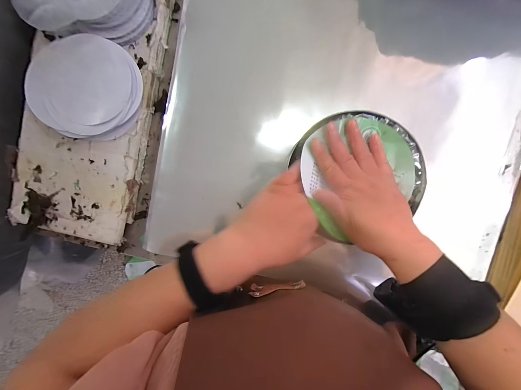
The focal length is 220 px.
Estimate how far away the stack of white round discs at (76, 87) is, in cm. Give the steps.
Opposite edges: (24, 87), (143, 87)
True span: about 16.6 cm
Apparent span = 143 - 24 = 119 px
Distance = focal length * true span / apparent span = 220 * 16.6 / 119 = 30.7 cm
